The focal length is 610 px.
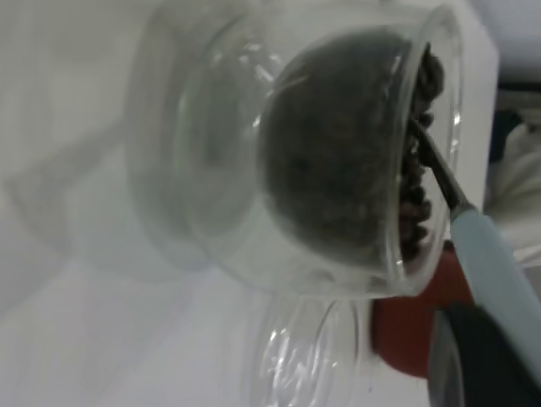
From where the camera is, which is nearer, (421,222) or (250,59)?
(421,222)

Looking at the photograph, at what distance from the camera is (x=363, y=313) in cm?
41.9

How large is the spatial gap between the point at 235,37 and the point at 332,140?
7.5 cm

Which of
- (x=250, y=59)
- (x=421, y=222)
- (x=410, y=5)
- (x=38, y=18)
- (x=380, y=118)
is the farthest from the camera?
(x=410, y=5)

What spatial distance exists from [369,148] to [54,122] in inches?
3.32

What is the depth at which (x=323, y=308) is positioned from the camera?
34.7 cm

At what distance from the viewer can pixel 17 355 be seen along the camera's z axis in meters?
0.15

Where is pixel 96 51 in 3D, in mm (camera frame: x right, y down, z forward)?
(-48, -42, 167)

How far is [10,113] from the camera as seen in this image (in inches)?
5.71

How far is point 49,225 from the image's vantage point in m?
0.16

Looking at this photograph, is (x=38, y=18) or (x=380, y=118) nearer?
(x=38, y=18)

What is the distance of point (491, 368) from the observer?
9.2 centimetres

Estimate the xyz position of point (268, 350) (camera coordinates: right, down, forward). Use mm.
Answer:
(-1, 70, 288)

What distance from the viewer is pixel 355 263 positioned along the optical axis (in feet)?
0.60

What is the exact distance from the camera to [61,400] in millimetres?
171

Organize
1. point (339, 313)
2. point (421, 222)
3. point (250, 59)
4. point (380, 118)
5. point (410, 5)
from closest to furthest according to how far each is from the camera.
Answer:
point (380, 118) < point (421, 222) < point (250, 59) < point (339, 313) < point (410, 5)

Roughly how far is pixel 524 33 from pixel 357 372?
0.54m

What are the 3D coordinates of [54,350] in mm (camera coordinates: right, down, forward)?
(-59, 40, 167)

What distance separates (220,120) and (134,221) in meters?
0.06

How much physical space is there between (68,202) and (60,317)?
3.2 centimetres

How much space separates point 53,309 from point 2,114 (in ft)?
0.18

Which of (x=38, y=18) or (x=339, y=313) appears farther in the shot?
(x=339, y=313)

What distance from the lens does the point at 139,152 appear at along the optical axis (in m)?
0.19
